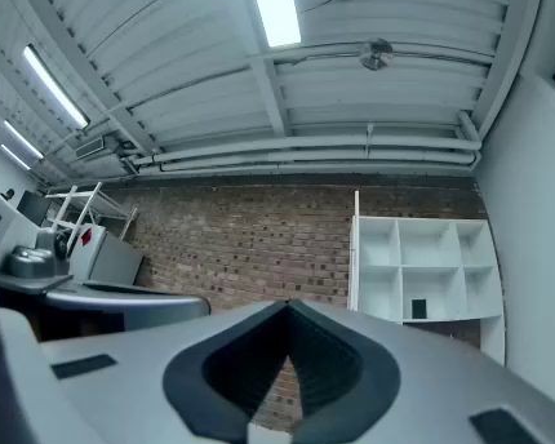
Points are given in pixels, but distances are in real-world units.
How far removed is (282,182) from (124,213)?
215.2 centimetres

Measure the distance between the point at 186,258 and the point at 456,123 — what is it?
2.896 meters

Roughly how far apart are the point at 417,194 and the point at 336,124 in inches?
39.46

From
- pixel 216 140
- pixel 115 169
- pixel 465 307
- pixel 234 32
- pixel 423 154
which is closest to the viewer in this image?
pixel 465 307

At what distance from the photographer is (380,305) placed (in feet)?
3.768

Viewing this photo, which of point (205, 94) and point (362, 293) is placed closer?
point (362, 293)

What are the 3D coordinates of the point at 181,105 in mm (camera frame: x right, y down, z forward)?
(-1055, -1232, 1795)

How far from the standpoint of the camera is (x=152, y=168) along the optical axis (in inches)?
88.99

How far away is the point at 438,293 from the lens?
1058mm

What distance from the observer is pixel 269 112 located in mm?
1503

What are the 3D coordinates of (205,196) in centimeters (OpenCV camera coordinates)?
(-80.5, -27.5, 212.5)

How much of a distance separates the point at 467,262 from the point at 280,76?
2.069 meters

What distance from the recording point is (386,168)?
63.52 inches

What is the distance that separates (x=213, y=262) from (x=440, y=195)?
7.014ft

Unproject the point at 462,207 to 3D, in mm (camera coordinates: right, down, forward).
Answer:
(1619, -107, 1286)

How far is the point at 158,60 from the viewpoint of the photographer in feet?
4.362

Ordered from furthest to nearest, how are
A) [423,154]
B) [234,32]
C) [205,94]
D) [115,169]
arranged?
[115,169], [205,94], [423,154], [234,32]

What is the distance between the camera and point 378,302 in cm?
115.8

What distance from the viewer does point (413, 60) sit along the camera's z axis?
0.958 metres

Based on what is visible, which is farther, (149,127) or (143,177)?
(143,177)

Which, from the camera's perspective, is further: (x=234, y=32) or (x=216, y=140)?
(x=216, y=140)

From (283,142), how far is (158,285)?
1.807m

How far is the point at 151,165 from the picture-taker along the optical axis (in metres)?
2.267
